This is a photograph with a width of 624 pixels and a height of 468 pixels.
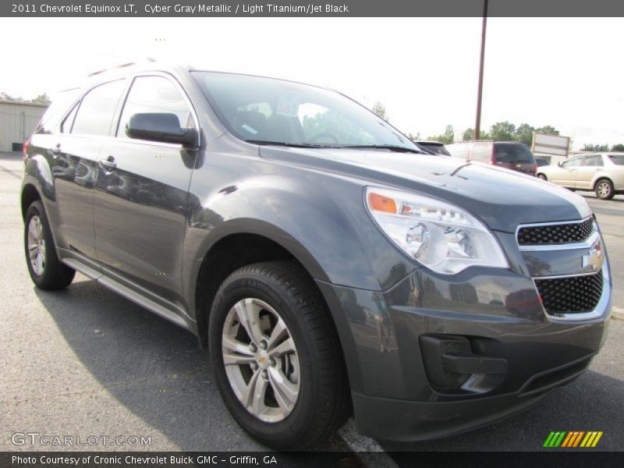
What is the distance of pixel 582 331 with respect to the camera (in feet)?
6.37

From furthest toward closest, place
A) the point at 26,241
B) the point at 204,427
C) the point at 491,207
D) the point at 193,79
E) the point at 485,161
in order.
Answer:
the point at 485,161 > the point at 26,241 > the point at 193,79 > the point at 204,427 > the point at 491,207

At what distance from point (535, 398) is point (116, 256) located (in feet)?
8.10

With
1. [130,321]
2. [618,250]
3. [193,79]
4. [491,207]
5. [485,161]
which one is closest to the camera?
[491,207]

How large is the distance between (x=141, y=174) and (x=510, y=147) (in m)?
13.5

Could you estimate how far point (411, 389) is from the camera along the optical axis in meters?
1.79

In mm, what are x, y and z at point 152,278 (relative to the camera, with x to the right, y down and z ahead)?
(-909, 256, 2865)

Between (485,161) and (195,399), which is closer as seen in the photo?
(195,399)

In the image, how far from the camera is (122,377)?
287cm

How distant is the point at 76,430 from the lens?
2352mm

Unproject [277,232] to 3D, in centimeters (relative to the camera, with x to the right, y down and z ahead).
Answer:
(-14, 0, 206)

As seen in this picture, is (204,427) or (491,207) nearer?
(491,207)

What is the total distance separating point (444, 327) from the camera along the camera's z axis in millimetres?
1754

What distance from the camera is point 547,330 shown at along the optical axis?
1.83 meters

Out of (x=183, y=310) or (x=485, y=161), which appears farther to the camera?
(x=485, y=161)

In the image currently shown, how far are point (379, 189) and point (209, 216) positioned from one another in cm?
86

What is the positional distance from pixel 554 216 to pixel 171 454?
6.26 ft

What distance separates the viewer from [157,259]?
9.11ft

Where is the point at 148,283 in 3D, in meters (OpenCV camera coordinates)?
(-0.95, 0.29, 2.91)

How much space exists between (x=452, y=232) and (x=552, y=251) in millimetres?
424

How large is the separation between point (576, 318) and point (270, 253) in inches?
51.8

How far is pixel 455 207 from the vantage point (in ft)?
6.21

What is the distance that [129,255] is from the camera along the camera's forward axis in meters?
3.01
